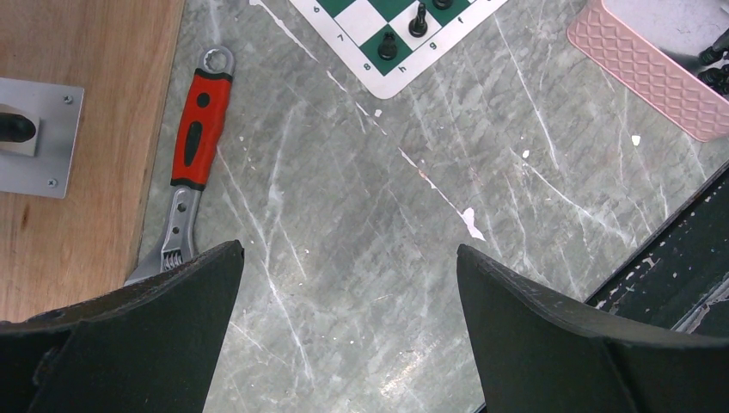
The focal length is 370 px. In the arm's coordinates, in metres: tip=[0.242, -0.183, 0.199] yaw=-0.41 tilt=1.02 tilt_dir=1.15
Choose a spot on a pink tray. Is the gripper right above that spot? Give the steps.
Pink tray: pixel (669, 88)
Spot straight below the gripper: (353, 255)
Error right in the image ~ 0.274 m
Error up in the image ~ 0.148 m
Image right, in the arm's axes = (cos(yaw), sin(yaw)) = (cos(-0.41), sin(-0.41)) = (0.917, -0.399)
Image up, in the arm's axes = (-sin(yaw), cos(yaw)) = (0.399, 0.917)
Move = error right * image right + error up * image up = 0.274 * (0.917, -0.399) + 0.148 * (0.399, 0.917) = (0.310, 0.026) m
Target = tip + move = (0.242, -0.183) + (0.310, 0.026) = (0.552, -0.157) m
Length of the move = sqrt(0.310**2 + 0.026**2) = 0.311 m
Lined up (within 0.02 m)? 0.311 >= 0.02, so no
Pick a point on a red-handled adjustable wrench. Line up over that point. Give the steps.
Red-handled adjustable wrench: pixel (173, 251)
Spot straight below the gripper: (353, 255)
Error right in the image ~ -0.158 m
Error up in the image ~ 0.001 m
Image right, in the arm's axes = (cos(yaw), sin(yaw)) = (cos(-0.41), sin(-0.41)) = (0.917, -0.399)
Image up, in the arm's axes = (-sin(yaw), cos(yaw)) = (0.399, 0.917)
Move = error right * image right + error up * image up = -0.158 * (0.917, -0.399) + 0.001 * (0.399, 0.917) = (-0.144, 0.064) m
Target = tip + move = (0.242, -0.183) + (-0.144, 0.064) = (0.098, -0.119) m
Length of the move = sqrt((-0.144)**2 + 0.064**2) = 0.158 m
Lined up before the move (within 0.02 m)? 0.158 >= 0.02, so no
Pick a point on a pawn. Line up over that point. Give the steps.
Pawn: pixel (388, 47)
Spot straight below the gripper: (353, 255)
Error right in the image ~ 0.029 m
Error up in the image ~ 0.192 m
Image right, in the arm's axes = (cos(yaw), sin(yaw)) = (cos(-0.41), sin(-0.41)) = (0.917, -0.399)
Image up, in the arm's axes = (-sin(yaw), cos(yaw)) = (0.399, 0.917)
Move = error right * image right + error up * image up = 0.029 * (0.917, -0.399) + 0.192 * (0.399, 0.917) = (0.103, 0.164) m
Target = tip + move = (0.242, -0.183) + (0.103, 0.164) = (0.345, -0.019) m
Length of the move = sqrt(0.103**2 + 0.164**2) = 0.194 m
Lined up before the move (within 0.02 m)? 0.194 >= 0.02, so no
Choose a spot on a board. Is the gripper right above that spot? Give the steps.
Board: pixel (352, 21)
Spot straight below the gripper: (353, 255)
Error right in the image ~ -0.004 m
Error up in the image ~ 0.220 m
Image right, in the arm's axes = (cos(yaw), sin(yaw)) = (cos(-0.41), sin(-0.41)) = (0.917, -0.399)
Image up, in the arm's axes = (-sin(yaw), cos(yaw)) = (0.399, 0.917)
Move = error right * image right + error up * image up = -0.004 * (0.917, -0.399) + 0.220 * (0.399, 0.917) = (0.084, 0.203) m
Target = tip + move = (0.242, -0.183) + (0.084, 0.203) = (0.326, 0.020) m
Length of the move = sqrt(0.084**2 + 0.203**2) = 0.220 m
Lined up (within 0.02 m)? 0.220 >= 0.02, so no
